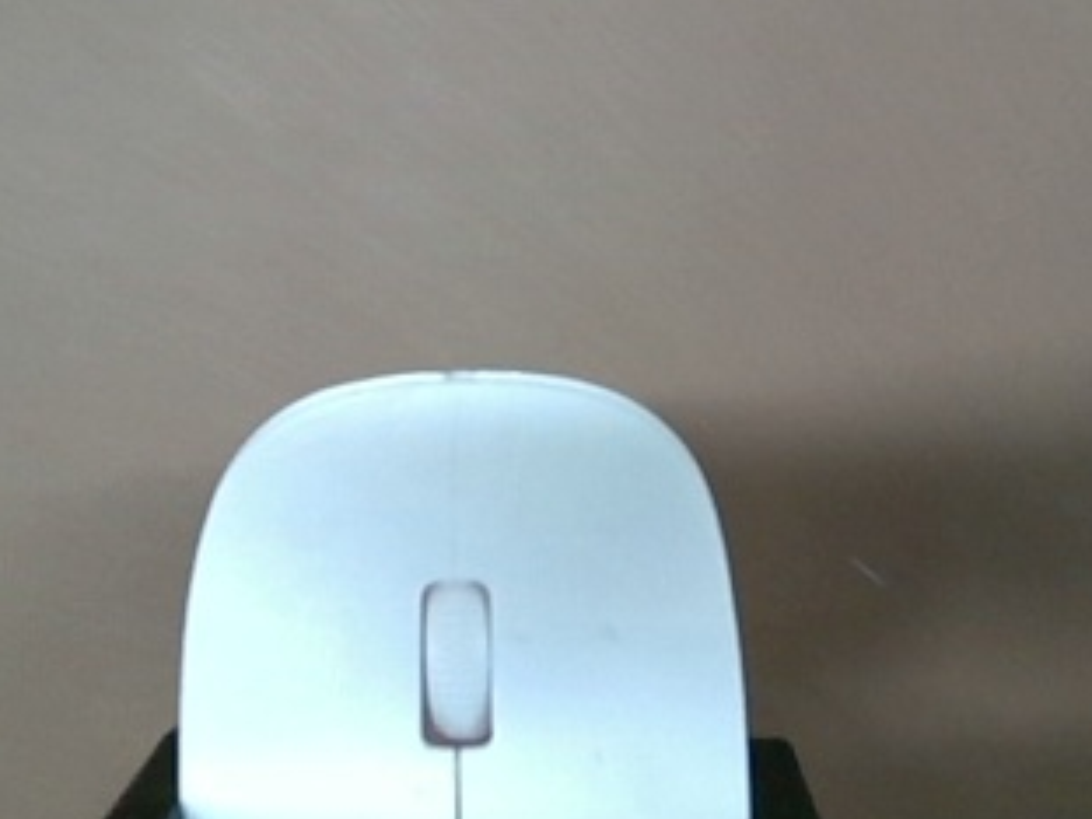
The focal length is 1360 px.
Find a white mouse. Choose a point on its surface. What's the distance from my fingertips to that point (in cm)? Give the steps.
Where the fingertips would meet: pixel (475, 804), depth ≈ 16.4 cm
White mouse: pixel (453, 729), depth ≈ 13.3 cm
Ahead = object depth − fingertip depth = 13.3 − 16.4 = -3.1 cm
Right of the fingertips ≈ 0.0 cm
Down from the fingertips ≈ -1.9 cm
Straight-line distance = √(ahead² + right² + down²) = √((-3.1)² + 0.0² + (-1.9)²) = 3.6 cm
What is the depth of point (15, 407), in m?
0.209
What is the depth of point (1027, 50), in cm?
20.2
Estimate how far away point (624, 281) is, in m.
0.205
